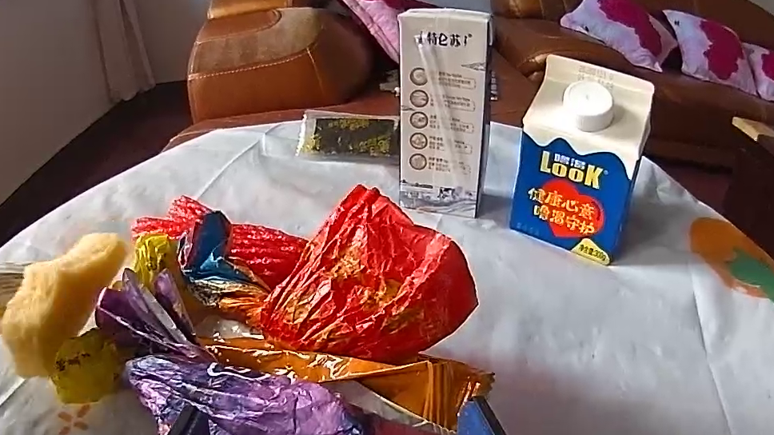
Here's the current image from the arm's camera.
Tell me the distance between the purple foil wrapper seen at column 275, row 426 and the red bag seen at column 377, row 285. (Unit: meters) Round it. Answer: 0.06 meters.
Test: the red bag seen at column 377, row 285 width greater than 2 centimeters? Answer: Yes.
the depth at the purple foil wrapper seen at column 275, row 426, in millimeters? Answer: 143 millimeters.
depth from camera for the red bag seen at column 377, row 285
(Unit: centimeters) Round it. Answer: 16 centimeters.
